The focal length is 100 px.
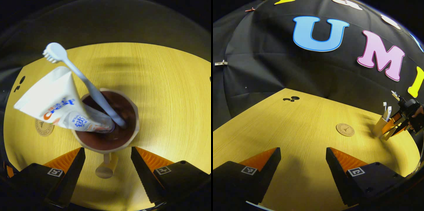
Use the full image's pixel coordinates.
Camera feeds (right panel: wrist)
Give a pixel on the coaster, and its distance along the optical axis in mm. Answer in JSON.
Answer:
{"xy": [345, 129], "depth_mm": 390}

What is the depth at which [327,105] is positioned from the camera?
569mm

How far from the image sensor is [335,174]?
85 millimetres

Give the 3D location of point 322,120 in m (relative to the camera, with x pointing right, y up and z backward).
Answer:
(0.020, -0.075, -0.417)

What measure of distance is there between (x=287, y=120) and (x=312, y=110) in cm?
15.9

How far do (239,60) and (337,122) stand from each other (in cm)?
73.6

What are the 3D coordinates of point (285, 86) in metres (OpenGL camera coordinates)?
(-0.232, 0.157, -0.635)

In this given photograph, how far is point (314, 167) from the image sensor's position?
0.20m

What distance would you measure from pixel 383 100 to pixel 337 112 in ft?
1.26

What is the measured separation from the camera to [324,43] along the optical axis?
422 millimetres

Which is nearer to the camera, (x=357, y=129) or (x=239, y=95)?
(x=357, y=129)

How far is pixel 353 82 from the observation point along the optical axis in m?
0.55

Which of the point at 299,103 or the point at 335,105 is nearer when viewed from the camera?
the point at 299,103

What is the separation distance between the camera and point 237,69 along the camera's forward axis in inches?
15.82

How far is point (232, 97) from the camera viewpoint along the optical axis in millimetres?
455

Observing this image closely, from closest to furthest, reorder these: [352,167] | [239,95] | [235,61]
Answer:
[352,167], [235,61], [239,95]

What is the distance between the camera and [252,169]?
0.06 meters

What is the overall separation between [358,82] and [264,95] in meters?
0.65
